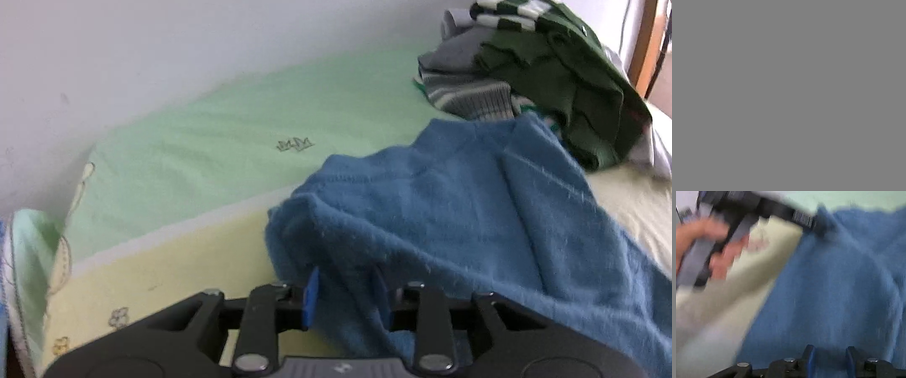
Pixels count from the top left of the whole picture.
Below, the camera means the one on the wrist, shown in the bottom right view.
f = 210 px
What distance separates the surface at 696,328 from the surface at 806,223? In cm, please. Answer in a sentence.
The Euclidean distance from the surface at 696,328 to the surface at 806,223 measures 18.7 centimeters.

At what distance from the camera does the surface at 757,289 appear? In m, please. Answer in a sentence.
The surface at 757,289 appears at a camera distance of 0.270 meters.

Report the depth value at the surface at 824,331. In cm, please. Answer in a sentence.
The surface at 824,331 is at a depth of 15.1 centimeters.

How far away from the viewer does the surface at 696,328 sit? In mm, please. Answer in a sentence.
The distance from the camera to the surface at 696,328 is 248 millimeters.

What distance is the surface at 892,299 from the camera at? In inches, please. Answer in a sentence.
The distance between the lens and the surface at 892,299 is 6.3 inches.

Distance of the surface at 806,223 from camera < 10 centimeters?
no

